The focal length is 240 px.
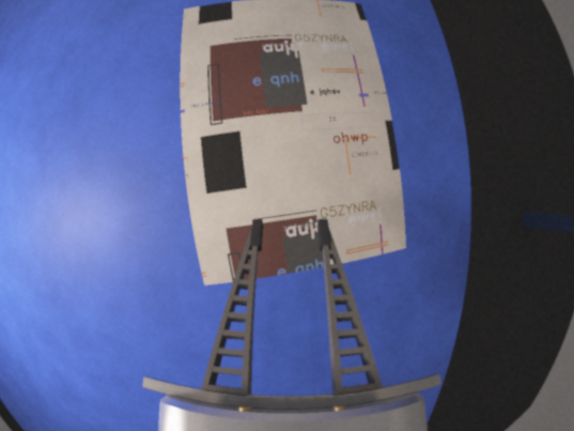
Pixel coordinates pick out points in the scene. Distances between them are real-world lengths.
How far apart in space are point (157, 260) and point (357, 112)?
243 millimetres

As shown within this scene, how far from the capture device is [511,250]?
1115 millimetres

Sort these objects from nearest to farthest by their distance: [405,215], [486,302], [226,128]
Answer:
[226,128] < [405,215] < [486,302]

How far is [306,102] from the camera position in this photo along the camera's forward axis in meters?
0.211

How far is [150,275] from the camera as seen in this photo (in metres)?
0.210

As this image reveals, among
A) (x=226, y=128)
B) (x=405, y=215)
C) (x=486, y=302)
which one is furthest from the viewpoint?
(x=486, y=302)

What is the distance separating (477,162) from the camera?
1005mm

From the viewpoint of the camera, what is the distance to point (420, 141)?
9.06 inches

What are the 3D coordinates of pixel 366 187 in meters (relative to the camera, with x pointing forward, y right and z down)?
(0.227, 0.077, -0.027)

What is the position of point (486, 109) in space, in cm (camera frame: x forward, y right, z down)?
(99.0, 118.2, -60.9)

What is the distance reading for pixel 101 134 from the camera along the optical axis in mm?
189

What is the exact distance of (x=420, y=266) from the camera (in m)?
0.245

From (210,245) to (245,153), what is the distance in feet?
0.293

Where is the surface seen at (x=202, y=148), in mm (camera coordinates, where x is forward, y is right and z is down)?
(205, -77, -60)

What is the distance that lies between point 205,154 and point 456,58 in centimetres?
152.5

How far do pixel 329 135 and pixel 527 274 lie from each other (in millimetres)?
2134

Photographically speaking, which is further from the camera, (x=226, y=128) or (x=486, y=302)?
(x=486, y=302)

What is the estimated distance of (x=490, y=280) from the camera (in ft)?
3.621

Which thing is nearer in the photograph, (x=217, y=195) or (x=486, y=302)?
(x=217, y=195)

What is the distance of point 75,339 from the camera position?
8.01 inches

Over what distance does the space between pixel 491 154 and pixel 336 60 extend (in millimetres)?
1396

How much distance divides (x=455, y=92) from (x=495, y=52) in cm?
175.3
